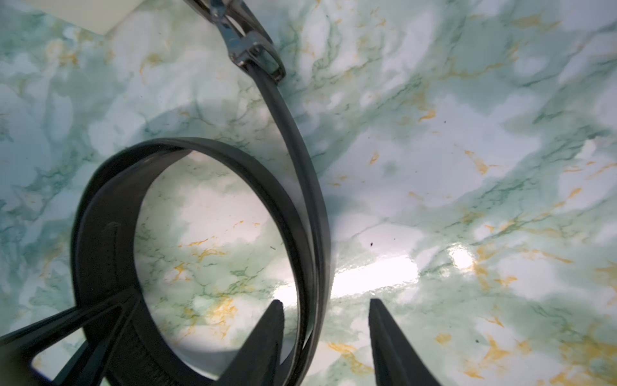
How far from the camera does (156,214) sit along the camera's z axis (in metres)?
0.177

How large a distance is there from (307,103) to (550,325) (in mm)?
201

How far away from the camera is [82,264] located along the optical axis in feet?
0.520

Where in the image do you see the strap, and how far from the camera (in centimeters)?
(100, 234), 16.3 centimeters

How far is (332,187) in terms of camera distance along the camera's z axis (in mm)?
147

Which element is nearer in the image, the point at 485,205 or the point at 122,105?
the point at 485,205

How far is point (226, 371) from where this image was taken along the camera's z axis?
0.212 feet

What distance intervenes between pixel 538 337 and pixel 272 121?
214mm

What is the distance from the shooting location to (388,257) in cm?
14.6

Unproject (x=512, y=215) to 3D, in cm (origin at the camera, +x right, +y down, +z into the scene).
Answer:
(11.5, 1.5, 12.9)

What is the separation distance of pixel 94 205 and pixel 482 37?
10.39 inches

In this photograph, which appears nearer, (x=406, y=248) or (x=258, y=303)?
(x=406, y=248)

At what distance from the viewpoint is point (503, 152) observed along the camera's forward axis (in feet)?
0.411

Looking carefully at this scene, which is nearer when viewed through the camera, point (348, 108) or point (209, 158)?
point (348, 108)

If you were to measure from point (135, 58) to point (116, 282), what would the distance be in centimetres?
16.7

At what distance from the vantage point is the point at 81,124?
179 mm

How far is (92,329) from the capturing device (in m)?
0.160

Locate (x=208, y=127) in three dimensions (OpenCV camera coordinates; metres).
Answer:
(-0.081, -0.042, 0.158)
